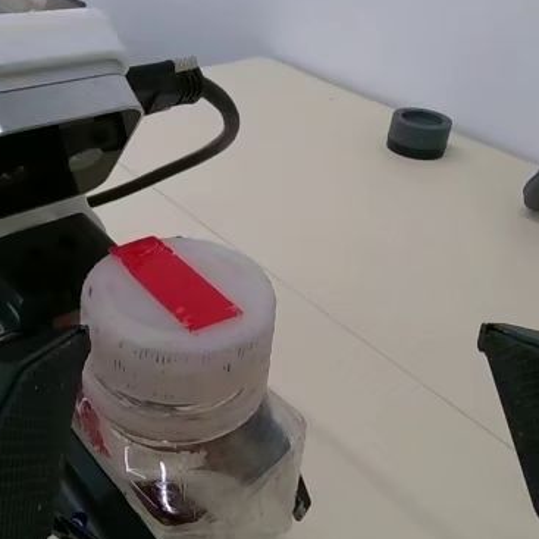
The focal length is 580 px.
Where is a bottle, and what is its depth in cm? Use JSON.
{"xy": [181, 417], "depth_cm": 11.9}
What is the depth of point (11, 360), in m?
0.080
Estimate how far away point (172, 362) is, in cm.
11.1
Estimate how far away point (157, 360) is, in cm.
11.2
